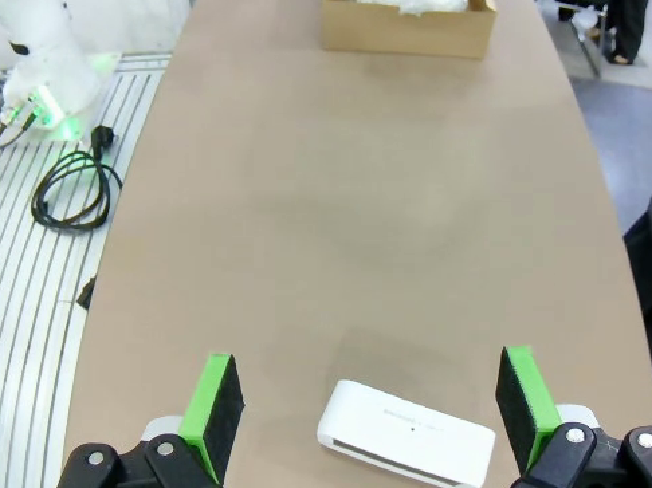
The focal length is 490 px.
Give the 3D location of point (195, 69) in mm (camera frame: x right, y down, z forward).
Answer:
(-193, -251, 663)

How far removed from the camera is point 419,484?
0.388 meters

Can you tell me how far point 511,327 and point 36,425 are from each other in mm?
598

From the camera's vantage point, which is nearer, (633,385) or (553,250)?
(633,385)

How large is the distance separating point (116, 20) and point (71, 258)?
1453 mm

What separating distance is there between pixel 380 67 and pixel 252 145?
219 mm

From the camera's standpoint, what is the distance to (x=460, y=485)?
33.5cm

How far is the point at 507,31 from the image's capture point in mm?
704

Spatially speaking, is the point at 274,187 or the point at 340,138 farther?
the point at 340,138

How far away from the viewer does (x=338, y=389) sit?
0.371 metres

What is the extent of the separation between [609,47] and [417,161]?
2.184 m

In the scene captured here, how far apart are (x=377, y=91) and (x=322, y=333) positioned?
338 millimetres

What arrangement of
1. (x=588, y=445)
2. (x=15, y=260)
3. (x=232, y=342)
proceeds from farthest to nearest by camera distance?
(x=15, y=260) > (x=232, y=342) > (x=588, y=445)

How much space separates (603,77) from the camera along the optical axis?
1992mm

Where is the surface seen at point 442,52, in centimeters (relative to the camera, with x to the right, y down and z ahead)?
(16.6, -27.8, 66.0)

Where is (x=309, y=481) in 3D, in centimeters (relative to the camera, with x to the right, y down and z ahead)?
(-1.7, 20.7, 39.3)

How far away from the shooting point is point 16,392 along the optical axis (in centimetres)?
56.4

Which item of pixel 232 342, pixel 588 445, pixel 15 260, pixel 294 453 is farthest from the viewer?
pixel 15 260

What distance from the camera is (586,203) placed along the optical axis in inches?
20.90

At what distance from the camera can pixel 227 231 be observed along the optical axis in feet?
1.718

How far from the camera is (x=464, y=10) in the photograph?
62.7cm

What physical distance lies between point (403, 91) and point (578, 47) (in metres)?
2.042
